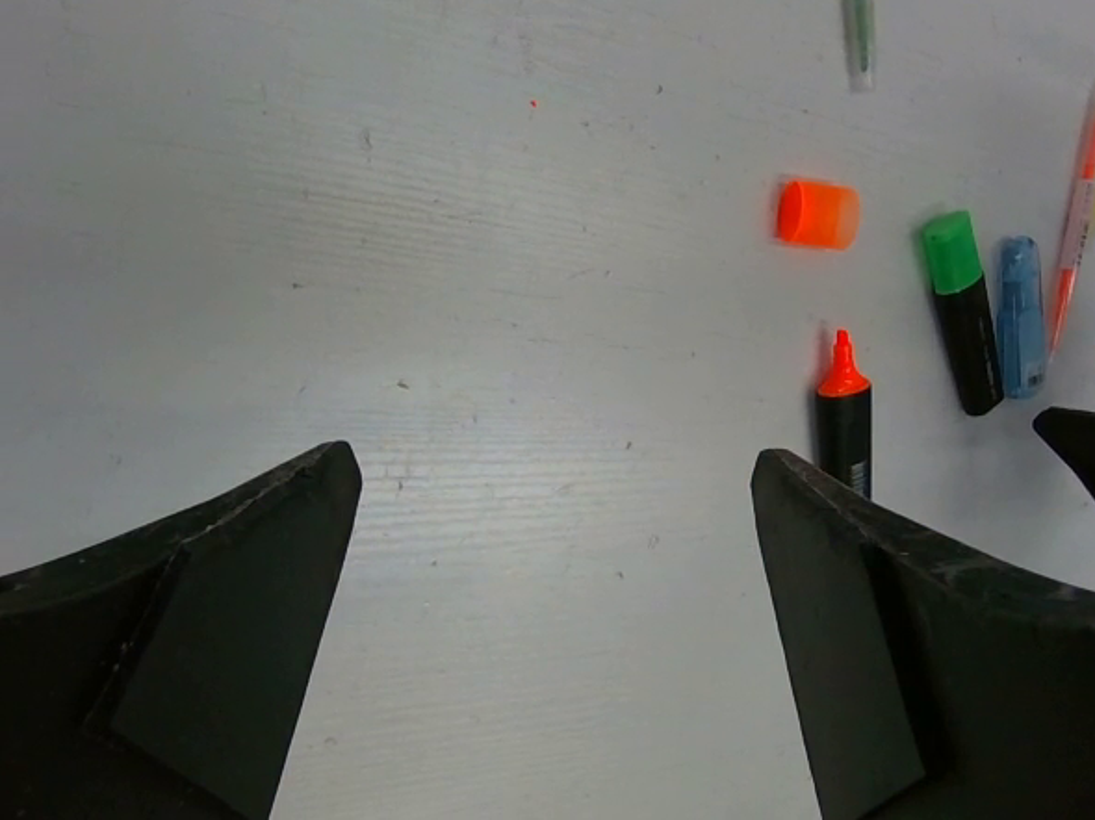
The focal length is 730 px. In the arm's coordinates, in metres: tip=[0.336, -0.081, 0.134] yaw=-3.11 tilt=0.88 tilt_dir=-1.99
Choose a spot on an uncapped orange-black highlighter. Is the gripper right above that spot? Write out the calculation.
Uncapped orange-black highlighter: pixel (847, 416)
Where the gripper would land: (410, 394)
Error right in the image ≈ 0.189 m
Error up in the image ≈ -0.020 m
Image right, in the arm's axes = (cos(yaw), sin(yaw)) = (cos(-3.11), sin(-3.11)) = (-1.000, -0.032)
Image up, in the arm's axes = (-sin(yaw), cos(yaw)) = (0.032, -1.000)
Move = error right * image right + error up * image up = 0.189 * (-1.000, -0.032) + (-0.020) * (0.032, -1.000) = (-0.190, 0.014) m
Goal = tip + move = (0.336, -0.081) + (-0.190, 0.014) = (0.146, -0.067) m
Length of the move = sqrt((-0.190)^2 + 0.014^2) = 0.191 m
Lined up (within 0.02 m)? 0.191 >= 0.02, so no
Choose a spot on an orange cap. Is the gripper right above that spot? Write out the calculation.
Orange cap: pixel (815, 212)
Where the gripper would land: (410, 394)
Error right in the image ≈ 0.165 m
Error up in the image ≈ 0.068 m
Image right, in the arm's axes = (cos(yaw), sin(yaw)) = (cos(-3.11), sin(-3.11)) = (-1.000, -0.032)
Image up, in the arm's axes = (-sin(yaw), cos(yaw)) = (0.032, -1.000)
Move = error right * image right + error up * image up = 0.165 * (-1.000, -0.032) + 0.068 * (0.032, -1.000) = (-0.163, -0.073) m
Goal = tip + move = (0.336, -0.081) + (-0.163, -0.073) = (0.173, -0.154) m
Length of the move = sqrt((-0.163)^2 + (-0.073)^2) = 0.179 m
Lined up (within 0.02 m)? 0.179 >= 0.02, so no
